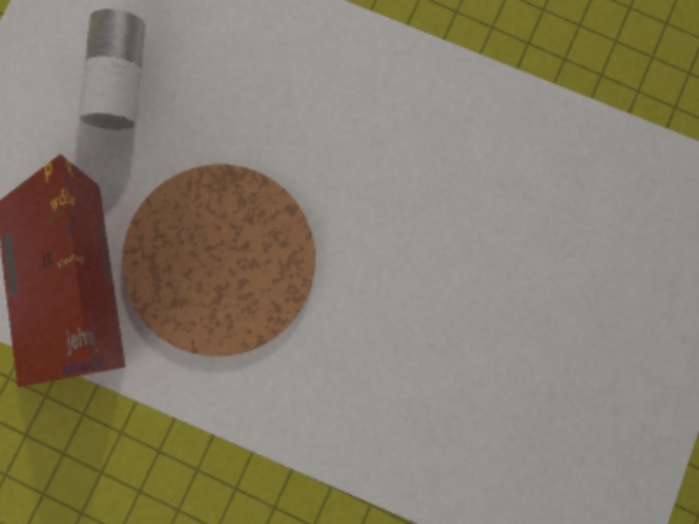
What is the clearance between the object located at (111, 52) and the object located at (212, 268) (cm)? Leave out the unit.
2.9
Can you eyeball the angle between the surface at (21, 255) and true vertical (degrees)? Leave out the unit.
41
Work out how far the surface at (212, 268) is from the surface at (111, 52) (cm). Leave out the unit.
10.8
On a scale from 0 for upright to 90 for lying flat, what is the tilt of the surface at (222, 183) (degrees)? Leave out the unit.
90
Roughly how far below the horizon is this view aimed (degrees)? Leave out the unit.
82
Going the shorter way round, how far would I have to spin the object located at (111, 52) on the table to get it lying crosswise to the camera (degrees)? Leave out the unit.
88
